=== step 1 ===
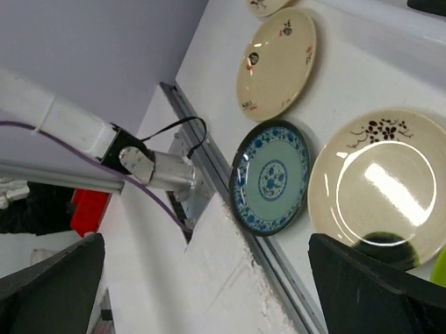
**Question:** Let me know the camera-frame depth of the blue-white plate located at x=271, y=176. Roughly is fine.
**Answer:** 447 millimeters from the camera.

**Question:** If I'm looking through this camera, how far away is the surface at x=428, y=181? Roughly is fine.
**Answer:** Estimated at 292 millimeters.

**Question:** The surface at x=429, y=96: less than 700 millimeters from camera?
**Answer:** yes

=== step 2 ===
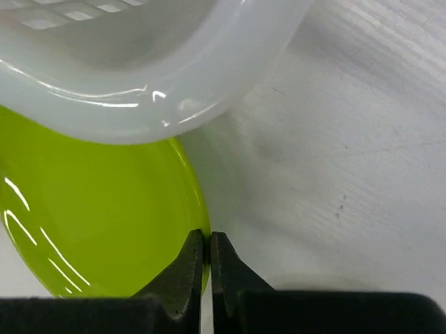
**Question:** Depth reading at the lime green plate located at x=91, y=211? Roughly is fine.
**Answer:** About 193 millimeters.

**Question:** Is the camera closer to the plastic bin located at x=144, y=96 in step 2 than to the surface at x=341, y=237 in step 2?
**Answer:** yes

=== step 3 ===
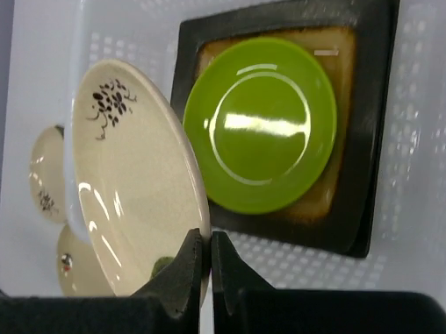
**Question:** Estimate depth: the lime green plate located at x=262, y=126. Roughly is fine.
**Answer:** Close to 298 millimeters.

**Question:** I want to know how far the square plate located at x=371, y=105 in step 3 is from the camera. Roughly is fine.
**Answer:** That's 252 millimeters.

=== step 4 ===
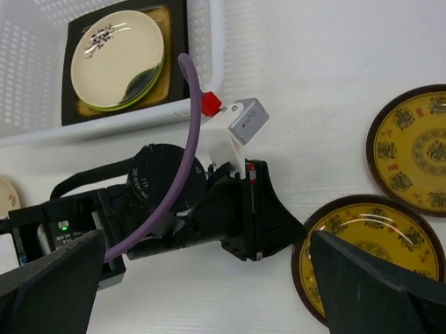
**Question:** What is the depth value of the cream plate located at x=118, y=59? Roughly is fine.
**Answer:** The camera is 502 millimeters from the cream plate located at x=118, y=59.

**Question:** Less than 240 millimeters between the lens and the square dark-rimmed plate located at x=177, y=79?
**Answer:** no

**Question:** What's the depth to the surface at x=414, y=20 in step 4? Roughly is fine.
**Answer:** It's roughly 445 millimeters from the lens.

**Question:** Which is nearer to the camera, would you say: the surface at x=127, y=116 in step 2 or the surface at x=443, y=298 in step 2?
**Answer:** That would be the surface at x=127, y=116 in step 2.

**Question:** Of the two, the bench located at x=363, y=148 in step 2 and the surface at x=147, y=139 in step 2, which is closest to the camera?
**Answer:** The closer one is the surface at x=147, y=139 in step 2.

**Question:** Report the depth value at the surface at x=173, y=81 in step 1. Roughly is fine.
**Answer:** Roughly 830 millimeters from the viewpoint.

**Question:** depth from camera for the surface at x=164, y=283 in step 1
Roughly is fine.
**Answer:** It's about 636 millimeters away.

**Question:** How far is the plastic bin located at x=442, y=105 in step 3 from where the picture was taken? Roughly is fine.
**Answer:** The depth is 263 millimeters.

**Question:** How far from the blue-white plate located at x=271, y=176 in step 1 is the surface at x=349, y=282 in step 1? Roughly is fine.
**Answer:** Estimated: 343 millimeters.

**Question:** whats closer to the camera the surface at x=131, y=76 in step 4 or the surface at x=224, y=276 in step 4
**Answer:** The surface at x=224, y=276 in step 4 is closer to the camera.

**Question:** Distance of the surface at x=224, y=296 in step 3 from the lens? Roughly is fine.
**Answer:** Roughly 77 millimeters.

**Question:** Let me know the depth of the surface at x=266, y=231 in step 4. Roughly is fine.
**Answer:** Looks like 333 millimeters.

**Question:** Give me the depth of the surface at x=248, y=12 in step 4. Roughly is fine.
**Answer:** 511 millimeters, roughly.

